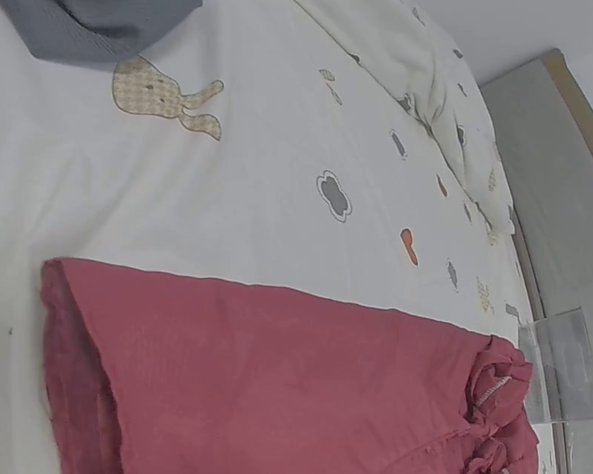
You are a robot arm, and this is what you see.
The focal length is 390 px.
Guess how far the spot at pixel [481, 343] is from the lens. Use cm. Digits only.
46.4
Which has the larger distance to the camera, the spot at pixel [391, 73] or the spot at pixel [238, 296]?
spot at pixel [391, 73]
Please give distance of the spot at pixel [89, 390] from the spot at pixel [289, 473]. Use cm. Digits only.
11.1
Of the spot at pixel [289, 473] and the spot at pixel [545, 461], which sits deeper in the scene?
spot at pixel [545, 461]
What depth would a depth sensor at the camera report for the spot at pixel [129, 456] in cm? Digits only.
10.7
How far off is the spot at pixel [89, 390] from whoever took this picture in cm? Digits only.
11.4
